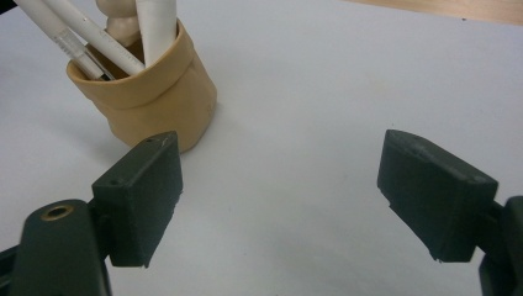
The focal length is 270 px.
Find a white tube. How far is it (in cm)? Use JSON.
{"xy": [153, 28], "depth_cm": 16.3}
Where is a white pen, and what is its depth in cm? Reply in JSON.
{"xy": [89, 31], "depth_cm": 16.6}
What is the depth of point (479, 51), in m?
0.241
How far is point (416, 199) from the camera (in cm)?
8.1
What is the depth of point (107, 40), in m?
0.172
